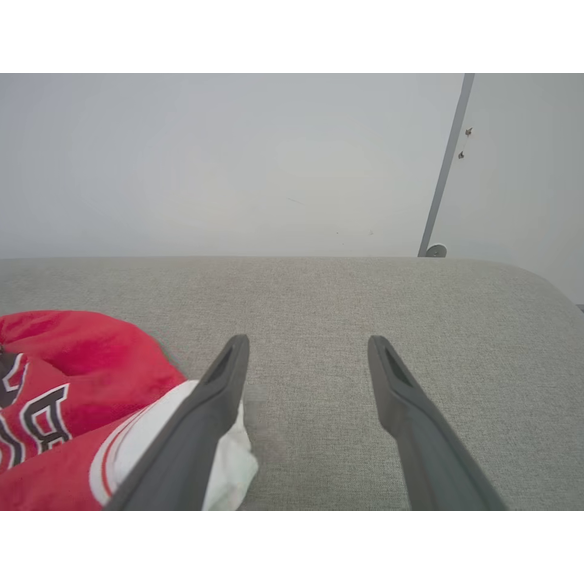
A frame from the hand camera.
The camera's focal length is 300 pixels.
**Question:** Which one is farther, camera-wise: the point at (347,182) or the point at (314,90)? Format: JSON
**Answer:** {"estimate": "point at (347,182)"}

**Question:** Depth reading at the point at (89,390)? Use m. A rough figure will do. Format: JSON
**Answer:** {"estimate_m": 0.22}

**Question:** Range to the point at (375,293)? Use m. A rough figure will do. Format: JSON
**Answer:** {"estimate_m": 0.34}

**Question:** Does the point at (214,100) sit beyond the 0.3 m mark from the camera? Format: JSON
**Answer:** {"estimate": true}

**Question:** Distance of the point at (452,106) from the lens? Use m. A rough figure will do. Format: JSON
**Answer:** {"estimate_m": 0.43}

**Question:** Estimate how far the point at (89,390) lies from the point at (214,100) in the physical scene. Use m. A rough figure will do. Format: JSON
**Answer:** {"estimate_m": 0.42}

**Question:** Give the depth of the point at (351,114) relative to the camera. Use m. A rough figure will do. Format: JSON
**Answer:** {"estimate_m": 0.45}

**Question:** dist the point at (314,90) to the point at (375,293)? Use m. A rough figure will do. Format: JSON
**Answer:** {"estimate_m": 0.31}

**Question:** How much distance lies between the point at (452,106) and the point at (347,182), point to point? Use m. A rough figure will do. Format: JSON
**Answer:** {"estimate_m": 0.19}

